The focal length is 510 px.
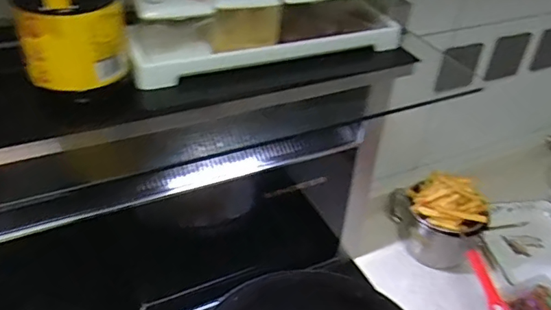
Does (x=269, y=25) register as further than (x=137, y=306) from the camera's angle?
No

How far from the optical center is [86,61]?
445 millimetres

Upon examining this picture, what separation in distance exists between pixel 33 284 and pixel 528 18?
3.212 ft

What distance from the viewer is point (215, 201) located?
0.884m

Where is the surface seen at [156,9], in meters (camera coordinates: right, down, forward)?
(-0.112, -0.137, 0.482)

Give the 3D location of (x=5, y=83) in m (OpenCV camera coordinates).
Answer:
(-0.261, -0.069, 0.497)

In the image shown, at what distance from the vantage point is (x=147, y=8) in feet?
1.585

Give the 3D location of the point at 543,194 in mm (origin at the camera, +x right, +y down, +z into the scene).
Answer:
(559, 82, 1061)

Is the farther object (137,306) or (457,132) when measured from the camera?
(457,132)

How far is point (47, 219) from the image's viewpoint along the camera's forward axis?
60.3 centimetres

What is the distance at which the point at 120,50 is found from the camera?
483 mm

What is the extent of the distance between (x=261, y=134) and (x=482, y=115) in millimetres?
569

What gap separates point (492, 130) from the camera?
109.7cm

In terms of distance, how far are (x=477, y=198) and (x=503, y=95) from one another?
27.7 cm

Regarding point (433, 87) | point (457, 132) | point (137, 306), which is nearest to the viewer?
point (137, 306)

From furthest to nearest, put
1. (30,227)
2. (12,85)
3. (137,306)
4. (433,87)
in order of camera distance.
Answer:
1. (433,87)
2. (137,306)
3. (30,227)
4. (12,85)

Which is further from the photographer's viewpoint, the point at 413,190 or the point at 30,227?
the point at 413,190

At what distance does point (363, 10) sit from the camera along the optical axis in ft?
2.032

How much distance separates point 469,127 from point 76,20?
2.824 ft

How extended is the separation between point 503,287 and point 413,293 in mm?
147

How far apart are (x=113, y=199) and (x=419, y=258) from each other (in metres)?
0.571

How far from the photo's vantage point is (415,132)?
1.054 m

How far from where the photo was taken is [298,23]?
56.6 centimetres
